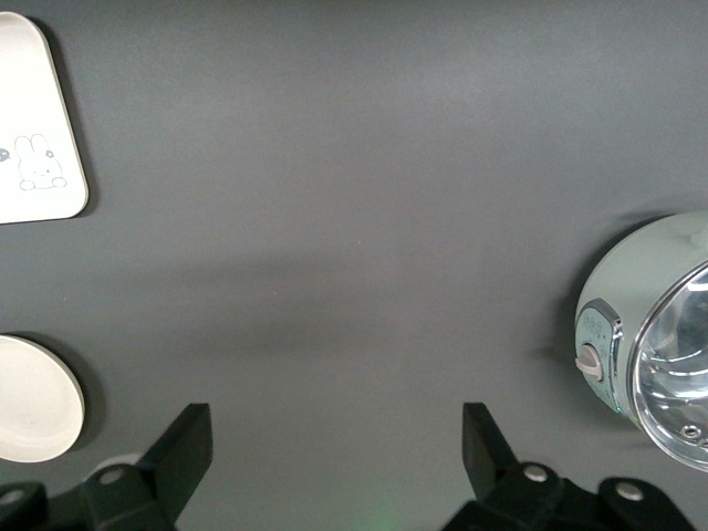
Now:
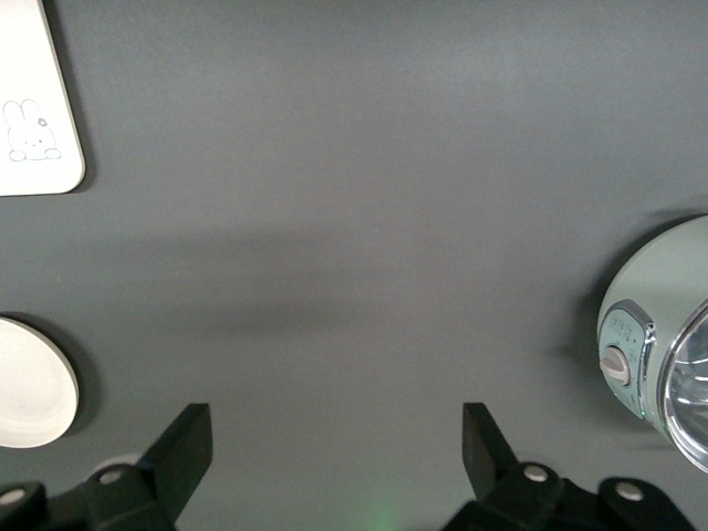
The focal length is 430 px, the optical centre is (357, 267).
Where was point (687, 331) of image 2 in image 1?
[649, 322]
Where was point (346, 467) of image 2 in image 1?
[343, 474]
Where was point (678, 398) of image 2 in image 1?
[652, 392]
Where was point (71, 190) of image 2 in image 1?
[75, 215]
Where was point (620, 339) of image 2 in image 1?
[592, 336]
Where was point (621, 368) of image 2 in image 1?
[594, 364]
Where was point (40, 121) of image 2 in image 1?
[47, 153]
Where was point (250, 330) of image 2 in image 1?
[245, 341]
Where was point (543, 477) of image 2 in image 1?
on the gripper
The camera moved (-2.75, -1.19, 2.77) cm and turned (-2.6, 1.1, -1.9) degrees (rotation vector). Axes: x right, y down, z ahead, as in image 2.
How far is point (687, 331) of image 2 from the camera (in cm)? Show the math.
Same point in image 1: (649, 322)
Lens distortion: small
Corrected for the turn = (649, 322) rotated by (2.6, -1.1, 1.9) degrees = (634, 311)
Parallax in x = 634 - 687 = -53 px
Pixels from centre = 634 - 357 = 277 px
Depth = (focal length * move right - pixels from centre * move ahead) / parallax = (430 * (-2.75) - 277 * 2.77) / (-53) = (-1182.5 - 767.29) / (-53) = -1949.79 / (-53) = 36.8 cm
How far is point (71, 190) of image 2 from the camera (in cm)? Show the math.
Same point in image 1: (75, 215)
Lens distortion: small
Corrected for the turn = (75, 215) rotated by (2.6, -1.1, 1.9) degrees = (63, 185)
Parallax in x = 63 - 71 = -8 px, too small to triangulate
Estimated depth ≈ 48.5 cm
